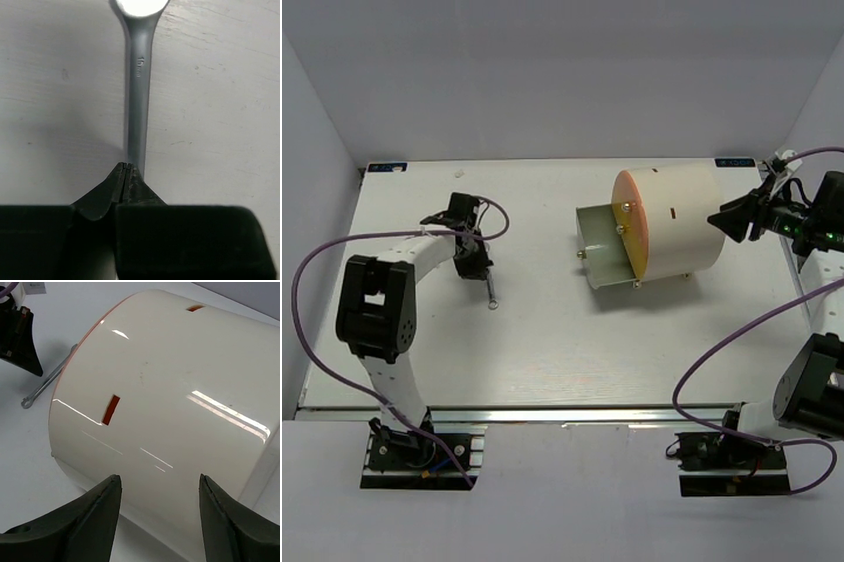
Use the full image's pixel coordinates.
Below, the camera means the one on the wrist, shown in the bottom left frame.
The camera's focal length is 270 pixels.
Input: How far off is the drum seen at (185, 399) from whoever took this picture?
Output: Maybe 0.179m.
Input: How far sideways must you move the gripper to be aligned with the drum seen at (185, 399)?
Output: 0.016m right to line up with the drum seen at (185, 399).
